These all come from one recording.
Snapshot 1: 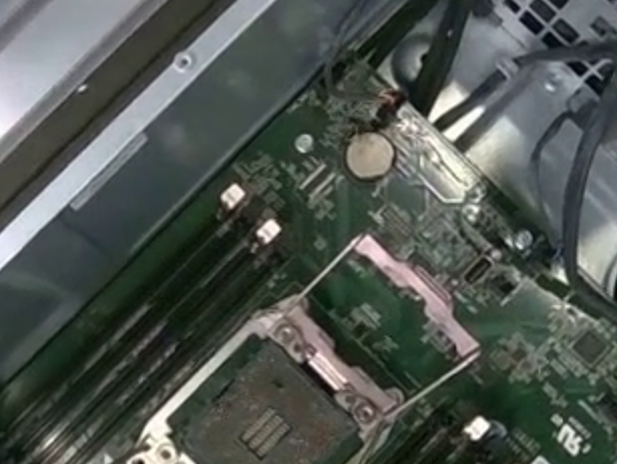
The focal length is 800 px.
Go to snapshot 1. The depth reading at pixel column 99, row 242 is 11.0 inches.
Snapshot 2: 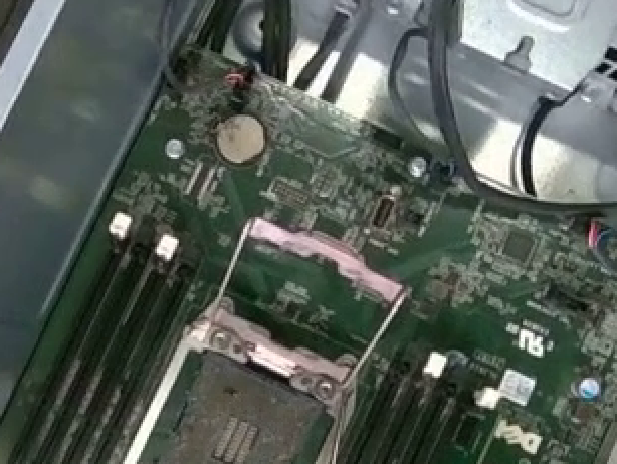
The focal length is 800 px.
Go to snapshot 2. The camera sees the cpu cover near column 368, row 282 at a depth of 12.9 inches.
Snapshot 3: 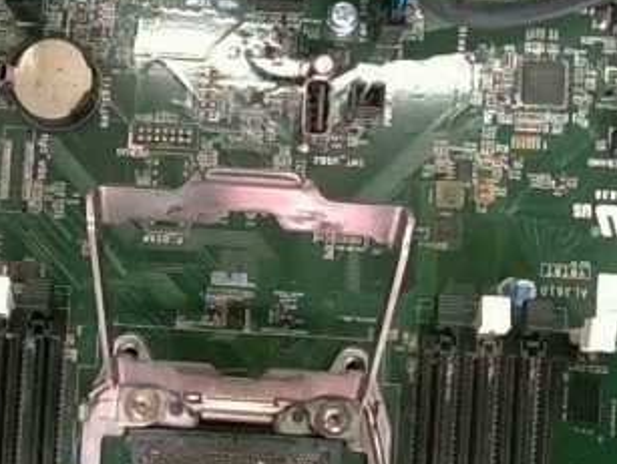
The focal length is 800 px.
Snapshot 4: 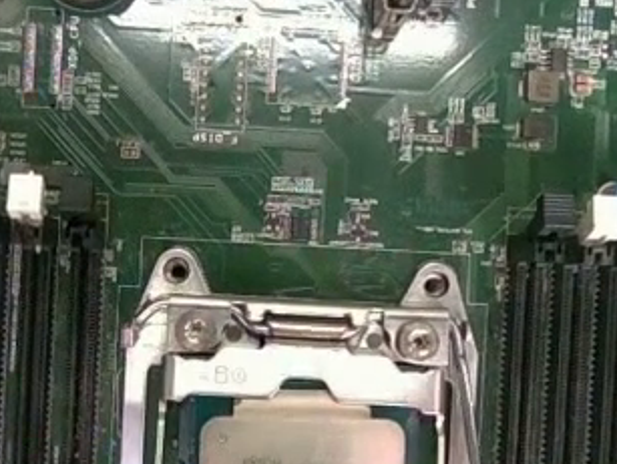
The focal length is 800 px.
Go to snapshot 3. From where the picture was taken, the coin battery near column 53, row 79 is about 7.7 inches away.
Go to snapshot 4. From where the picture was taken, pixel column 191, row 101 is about 6.8 inches away.
